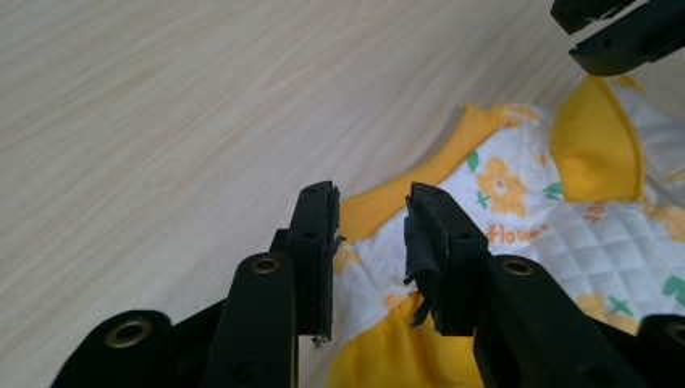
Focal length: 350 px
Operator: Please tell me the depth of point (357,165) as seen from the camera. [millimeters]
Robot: approx. 191 mm
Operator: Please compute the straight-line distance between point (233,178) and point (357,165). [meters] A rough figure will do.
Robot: approx. 0.07 m
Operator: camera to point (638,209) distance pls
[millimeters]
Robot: approx. 143 mm
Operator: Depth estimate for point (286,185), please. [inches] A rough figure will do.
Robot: approx. 7 in
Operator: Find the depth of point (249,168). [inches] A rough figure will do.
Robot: approx. 7 in
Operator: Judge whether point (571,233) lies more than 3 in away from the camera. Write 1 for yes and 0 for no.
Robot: 1
